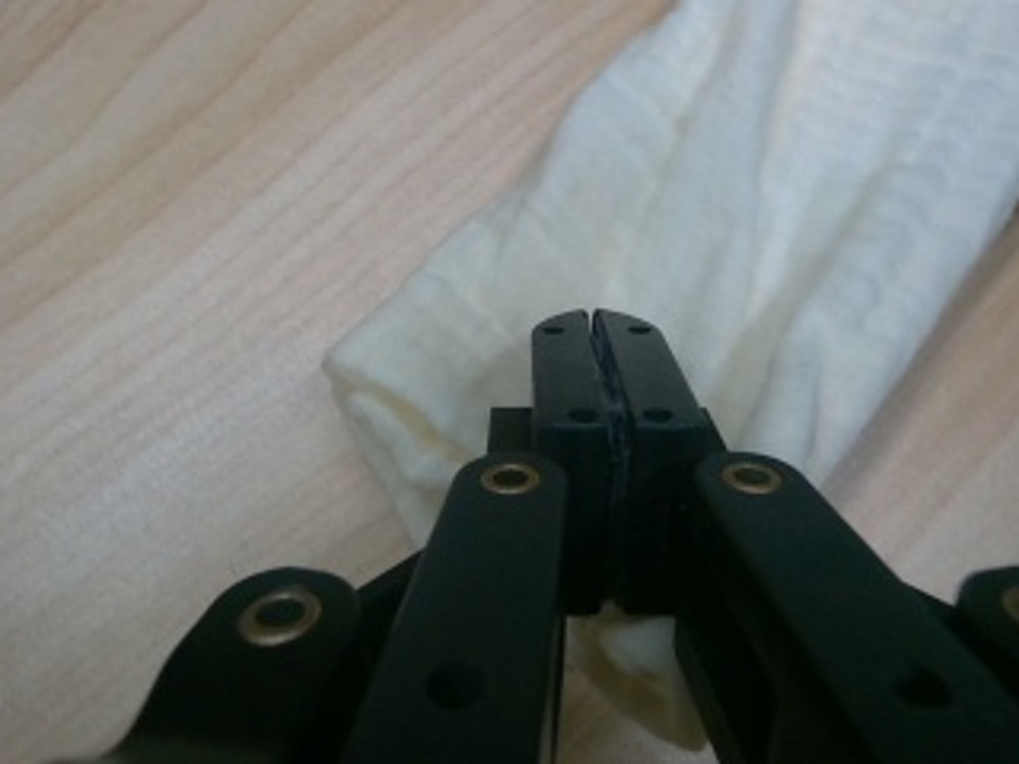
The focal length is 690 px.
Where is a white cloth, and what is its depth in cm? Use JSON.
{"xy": [800, 151], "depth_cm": 12.8}
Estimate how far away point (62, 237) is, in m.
0.12
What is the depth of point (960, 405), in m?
0.12
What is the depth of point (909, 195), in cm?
11.8
